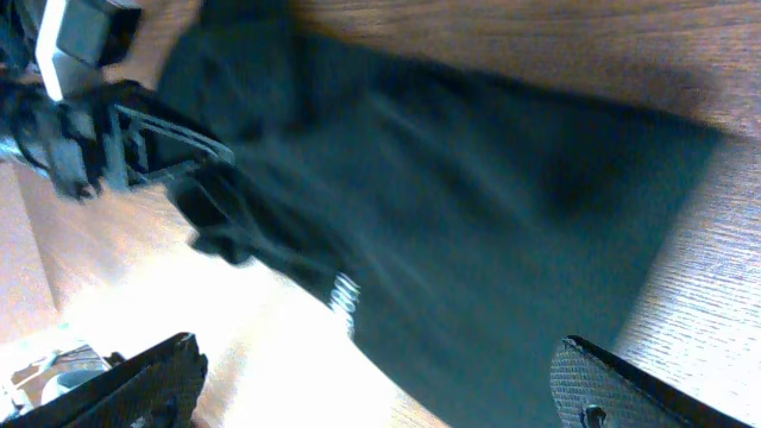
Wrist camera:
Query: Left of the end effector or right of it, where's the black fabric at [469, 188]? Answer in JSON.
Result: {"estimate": "right"}
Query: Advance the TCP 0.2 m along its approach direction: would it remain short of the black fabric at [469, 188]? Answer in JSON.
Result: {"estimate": false}
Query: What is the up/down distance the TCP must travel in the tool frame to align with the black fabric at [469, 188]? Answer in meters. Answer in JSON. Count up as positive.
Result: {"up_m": 0.004}
